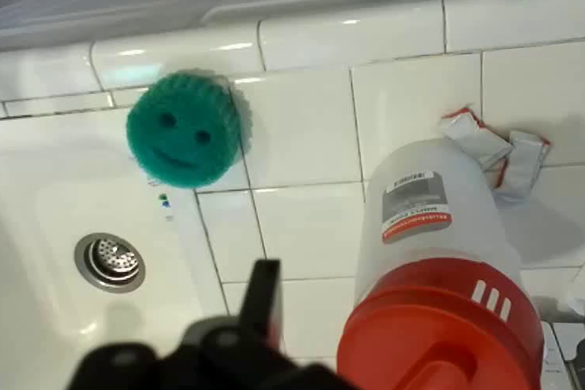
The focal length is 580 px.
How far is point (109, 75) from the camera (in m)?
0.522
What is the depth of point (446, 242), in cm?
36.4
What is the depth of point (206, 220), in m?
0.588
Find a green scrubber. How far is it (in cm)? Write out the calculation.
Pixel: (184, 130)
Endpoints: (146, 172), (231, 86)
Apparent size = √((231 - 146)² + (172 - 86)²) = 121 px
True size ≈ 10.7 cm
Distance = focal length · true size / apparent size = 580 · 10.7 / 121 = 51.3 cm
